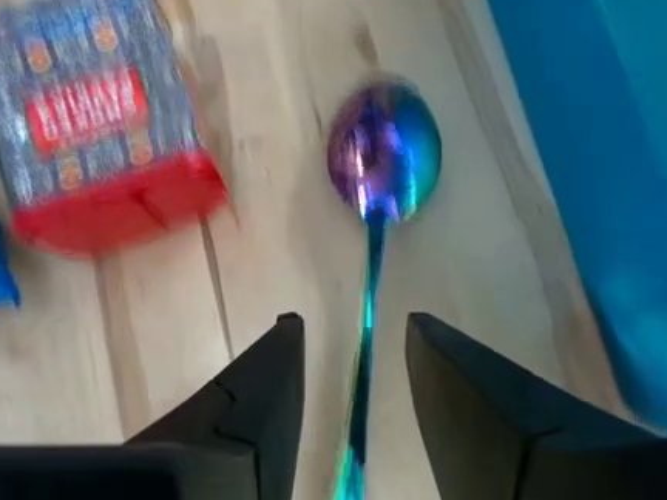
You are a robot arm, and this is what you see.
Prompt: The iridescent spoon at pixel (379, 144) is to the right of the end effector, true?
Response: yep

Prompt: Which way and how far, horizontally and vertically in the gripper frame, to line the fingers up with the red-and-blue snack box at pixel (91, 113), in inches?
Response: left by 3.2 in; up by 1.7 in

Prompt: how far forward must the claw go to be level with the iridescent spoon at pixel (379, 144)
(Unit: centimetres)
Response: 9.0 cm

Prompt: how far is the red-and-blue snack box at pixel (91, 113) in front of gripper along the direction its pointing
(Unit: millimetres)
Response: 69 mm

